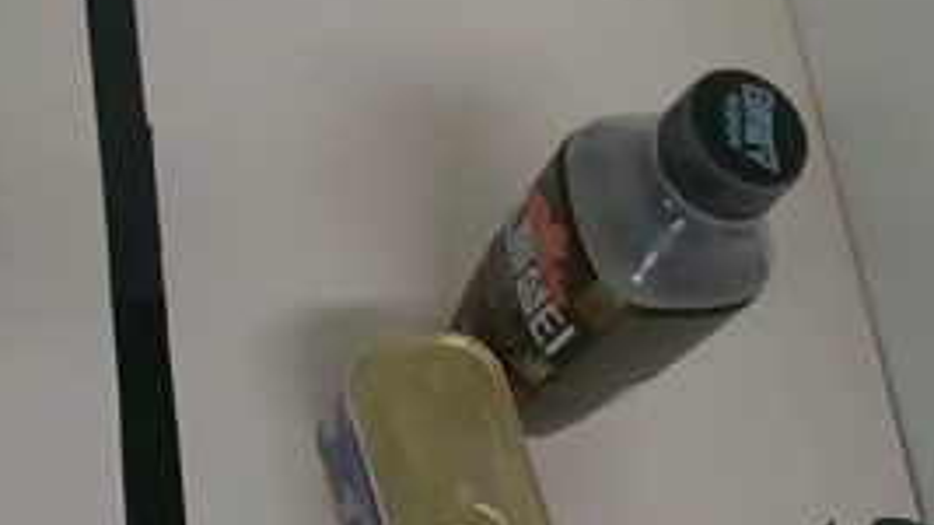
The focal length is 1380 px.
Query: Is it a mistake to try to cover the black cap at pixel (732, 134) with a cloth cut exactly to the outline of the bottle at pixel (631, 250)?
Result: no
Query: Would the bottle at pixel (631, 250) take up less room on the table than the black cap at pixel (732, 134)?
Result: no
